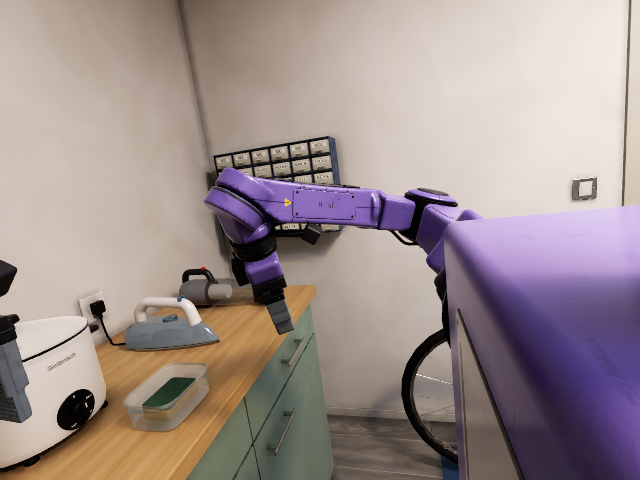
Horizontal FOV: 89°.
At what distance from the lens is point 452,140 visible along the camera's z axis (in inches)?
56.28

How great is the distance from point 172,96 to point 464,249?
5.481 feet

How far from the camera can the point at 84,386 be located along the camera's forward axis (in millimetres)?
654

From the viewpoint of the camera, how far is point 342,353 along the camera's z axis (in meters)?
1.78

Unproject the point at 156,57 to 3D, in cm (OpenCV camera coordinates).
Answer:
(-71.2, -79.4, 142.2)

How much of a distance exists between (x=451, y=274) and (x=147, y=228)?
1.33 meters

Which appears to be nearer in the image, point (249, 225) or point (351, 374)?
point (249, 225)

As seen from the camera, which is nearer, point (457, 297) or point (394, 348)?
point (457, 297)

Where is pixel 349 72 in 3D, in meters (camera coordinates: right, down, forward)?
(0.133, -0.756, 1.474)

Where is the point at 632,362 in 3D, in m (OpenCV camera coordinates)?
(0.059, 0.023, 0.062)

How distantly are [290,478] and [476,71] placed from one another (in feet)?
5.45

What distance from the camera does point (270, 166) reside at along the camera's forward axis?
4.970ft

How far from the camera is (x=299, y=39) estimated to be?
1.50m

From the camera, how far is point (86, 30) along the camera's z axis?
1.11 metres

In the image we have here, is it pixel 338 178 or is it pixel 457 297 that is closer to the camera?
pixel 457 297

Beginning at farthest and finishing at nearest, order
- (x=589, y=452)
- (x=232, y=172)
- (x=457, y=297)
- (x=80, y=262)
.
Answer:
(x=80, y=262)
(x=232, y=172)
(x=457, y=297)
(x=589, y=452)

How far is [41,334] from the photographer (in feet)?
2.05

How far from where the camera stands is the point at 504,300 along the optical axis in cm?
10.1

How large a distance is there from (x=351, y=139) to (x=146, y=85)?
35.45 inches

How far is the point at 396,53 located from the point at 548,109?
2.170 ft

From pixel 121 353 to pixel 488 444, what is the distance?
110.0 cm

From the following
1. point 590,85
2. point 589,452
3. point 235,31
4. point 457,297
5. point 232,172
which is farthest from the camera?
point 235,31

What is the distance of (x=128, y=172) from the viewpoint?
1.23 meters
